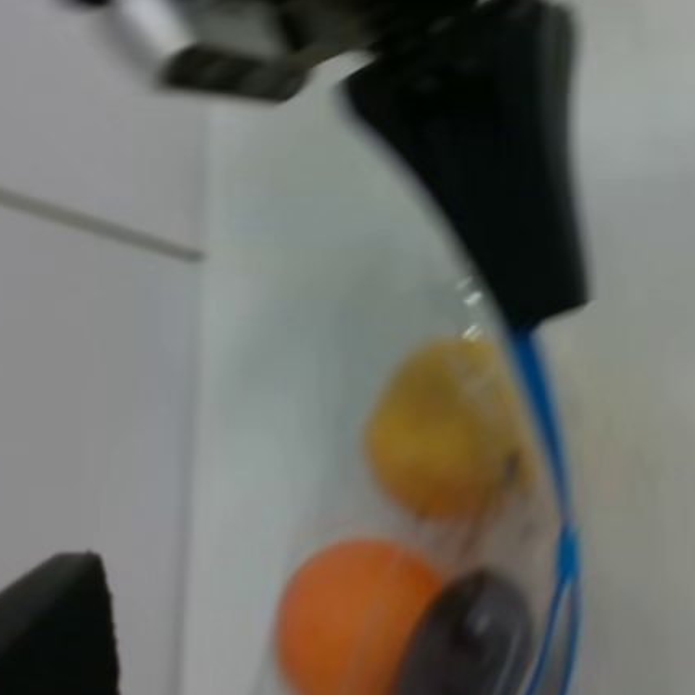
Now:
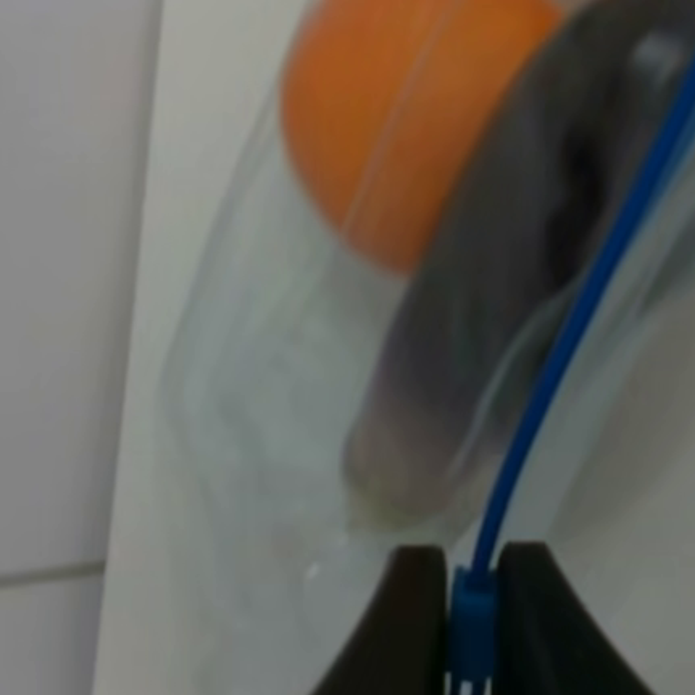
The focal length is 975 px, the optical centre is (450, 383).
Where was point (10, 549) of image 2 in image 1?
out of view
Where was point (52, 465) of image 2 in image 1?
out of view
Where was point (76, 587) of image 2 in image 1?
out of view
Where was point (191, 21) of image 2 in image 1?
[170, 658]
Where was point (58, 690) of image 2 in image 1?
out of view
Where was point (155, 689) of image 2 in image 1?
out of view
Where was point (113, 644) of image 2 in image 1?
out of view
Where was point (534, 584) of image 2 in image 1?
on the gripper
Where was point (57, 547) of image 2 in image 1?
out of view
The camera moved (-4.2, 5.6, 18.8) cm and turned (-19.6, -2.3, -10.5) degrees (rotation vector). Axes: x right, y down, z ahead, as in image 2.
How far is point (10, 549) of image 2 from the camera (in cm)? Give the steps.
In image 1: out of view, so can't triangulate
Depth by eye ≈ 36.6 cm
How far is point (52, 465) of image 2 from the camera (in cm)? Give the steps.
In image 1: out of view, so can't triangulate
Depth by eye ≈ 37.1 cm
